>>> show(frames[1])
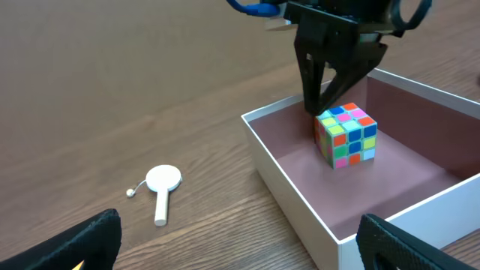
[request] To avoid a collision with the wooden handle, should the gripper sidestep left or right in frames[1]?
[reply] right
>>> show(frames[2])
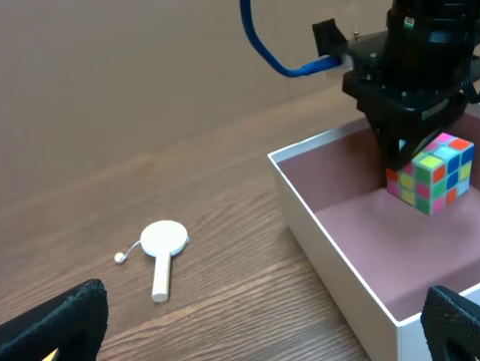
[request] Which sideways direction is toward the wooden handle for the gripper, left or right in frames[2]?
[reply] left
